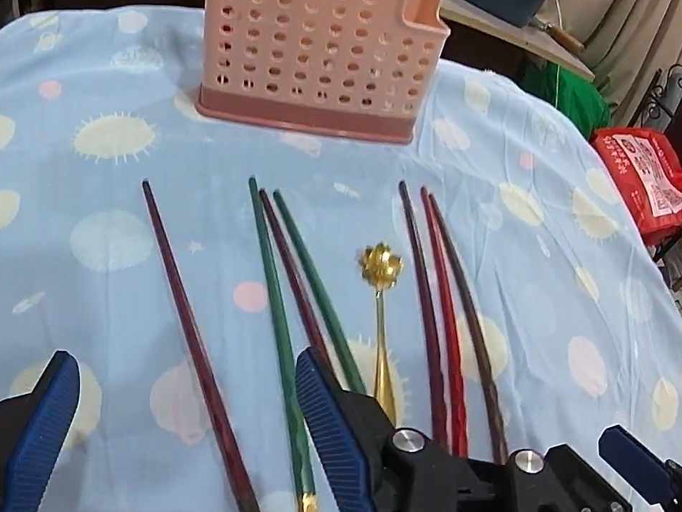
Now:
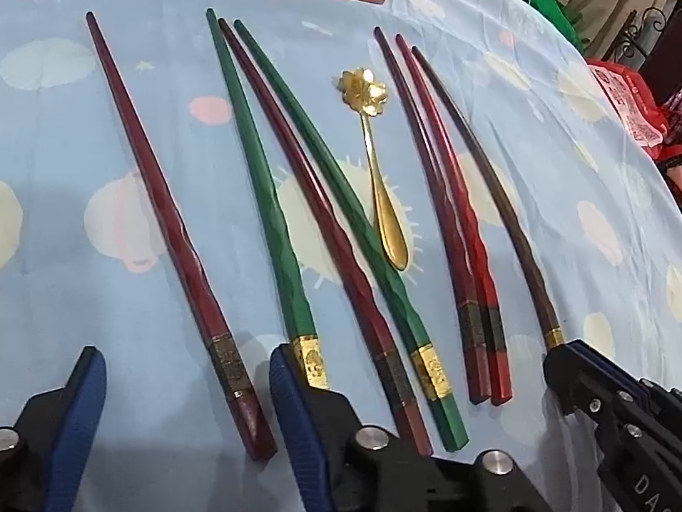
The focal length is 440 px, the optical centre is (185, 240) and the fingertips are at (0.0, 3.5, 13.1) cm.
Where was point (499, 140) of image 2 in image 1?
[500, 290]
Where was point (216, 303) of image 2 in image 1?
[245, 469]
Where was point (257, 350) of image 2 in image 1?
[272, 502]
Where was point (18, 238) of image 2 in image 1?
[99, 412]
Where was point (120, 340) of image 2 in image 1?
[176, 494]
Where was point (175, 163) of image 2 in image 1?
[219, 350]
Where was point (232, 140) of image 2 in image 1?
[266, 326]
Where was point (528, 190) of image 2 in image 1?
[519, 340]
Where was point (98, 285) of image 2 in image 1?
[160, 453]
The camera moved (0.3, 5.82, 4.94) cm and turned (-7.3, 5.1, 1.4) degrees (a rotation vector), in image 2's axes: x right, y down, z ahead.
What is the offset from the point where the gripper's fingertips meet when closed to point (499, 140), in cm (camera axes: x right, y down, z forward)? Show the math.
Same point in image 1: (500, 290)
Lens distortion: too large to triangulate
Depth by eye: about 21.1 cm
Right of the camera: about 19.0 cm
Down from the camera: about -6.0 cm
Offset = (right, down, depth) - fingertips = (19.0, -6.0, 21.1) - (0.0, 3.5, 13.1) = (19.0, -9.5, 8.0) cm
Would the fingertips close on that exact spot? no
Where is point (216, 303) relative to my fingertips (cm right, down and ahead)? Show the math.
Same point in image 1: (245, 469)
Lens distortion: too large to triangulate
Depth by eye: about 14.0 cm
Right of the camera = (x - centre x) * depth / focal length = (216 - 185) * 14.0 / 440 = 1.0 cm
Down from the camera = (y - centre y) * depth / focal length = (303 - 240) * 14.0 / 440 = 2.0 cm
Offset = (right, down, depth) - fingertips = (1.0, 2.0, 14.0) - (0.0, 3.5, 13.1) = (1.0, -1.5, 0.9) cm
Would the fingertips close on that exact spot? maybe
